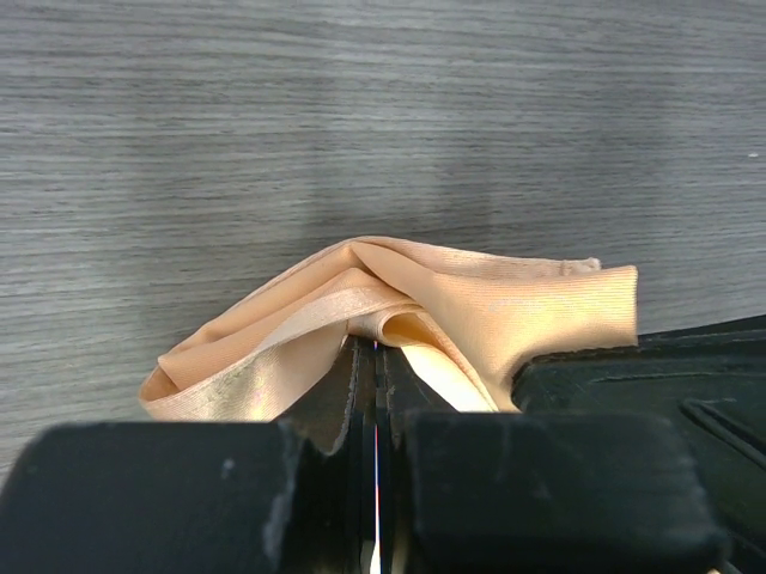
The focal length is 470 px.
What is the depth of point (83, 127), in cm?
13.2
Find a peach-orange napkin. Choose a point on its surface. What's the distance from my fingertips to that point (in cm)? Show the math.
Where the fingertips would meet: at (373, 347), depth ≈ 14.9 cm
Peach-orange napkin: at (469, 316), depth ≈ 11.8 cm
Forward = object depth - fingertip depth = 11.8 - 14.9 = -3.1 cm
Right of the fingertips ≈ 2.5 cm
Down from the fingertips ≈ -1.2 cm
Distance = √(forward² + right² + down²) = √((-3.1)² + 2.5² + (-1.2)²) = 4.2 cm
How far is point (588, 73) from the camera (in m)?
0.169
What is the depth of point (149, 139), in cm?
13.7
